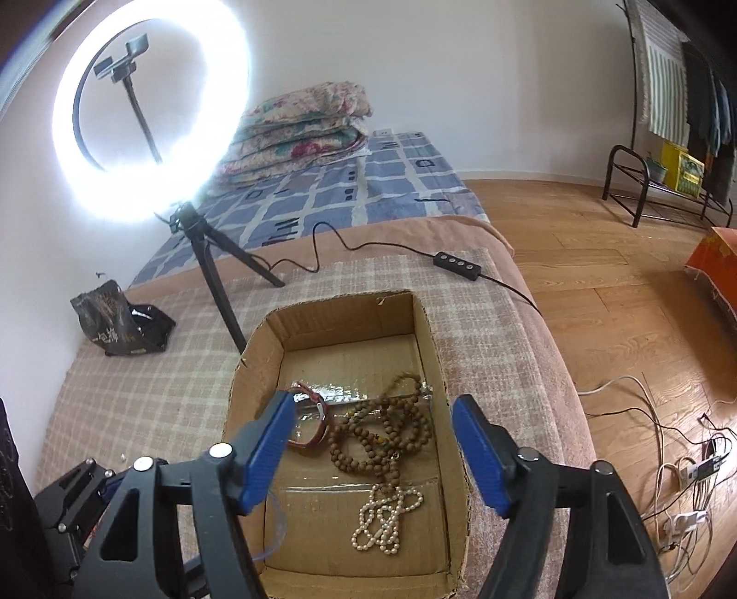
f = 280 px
point [598, 390] vs point [431, 310] closest ... point [431, 310]
point [569, 198] vs point [556, 406] closest ... point [556, 406]
point [190, 423] vs point [587, 455] closest ... point [587, 455]
